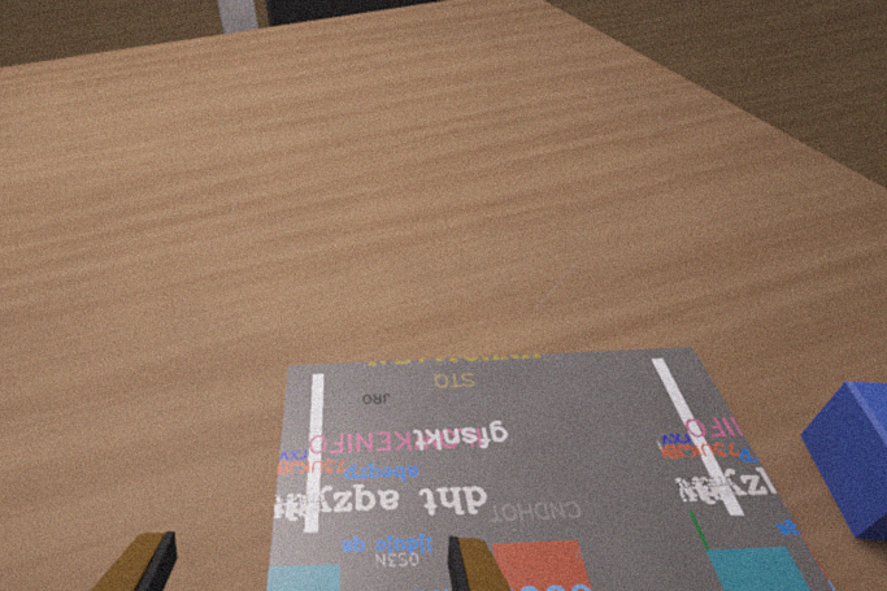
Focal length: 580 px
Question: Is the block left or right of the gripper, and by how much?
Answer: Right by 12.8 cm.

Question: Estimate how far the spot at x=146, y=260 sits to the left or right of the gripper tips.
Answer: Left by 7.8 cm.

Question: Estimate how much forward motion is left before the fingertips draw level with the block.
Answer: About 2.5 cm.

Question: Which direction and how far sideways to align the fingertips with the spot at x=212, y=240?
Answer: Left by 5.4 cm.

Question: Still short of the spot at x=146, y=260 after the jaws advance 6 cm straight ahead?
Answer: Yes.

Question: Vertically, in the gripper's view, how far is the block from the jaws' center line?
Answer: Up by 0.5 cm.

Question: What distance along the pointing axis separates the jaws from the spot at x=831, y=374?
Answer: About 6.7 cm.

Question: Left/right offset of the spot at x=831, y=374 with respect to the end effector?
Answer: Right by 15.1 cm.

